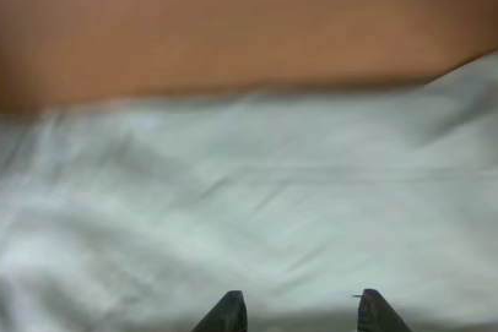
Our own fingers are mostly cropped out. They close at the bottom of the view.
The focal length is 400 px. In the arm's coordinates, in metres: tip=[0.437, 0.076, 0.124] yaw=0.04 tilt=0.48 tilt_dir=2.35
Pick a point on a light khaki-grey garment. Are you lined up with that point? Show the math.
Light khaki-grey garment: at (417, 194)
Spot straight below the gripper: (384, 220)
Gap right in the picture ≈ 0.018 m
Gap up in the picture ≈ 0.015 m
Picture right, in the arm's axes = (cos(yaw), sin(yaw)) = (cos(0.04), sin(0.04)) = (0.999, 0.040)
Picture up, in the arm's axes = (-sin(yaw), cos(yaw)) = (-0.040, 0.999)
Move = gap right × picture right + gap up × picture up = 0.018 × (0.999, 0.040) + 0.015 × (-0.040, 0.999) = (0.017, 0.016) m
New position = tip + move = (0.437, 0.076) + (0.017, 0.016) = (0.454, 0.092) m
Length of the move = √(0.017² + 0.016²) = 0.023 m
Lined up (within 0.02 m)? 0.023 ≥ 0.02, so no
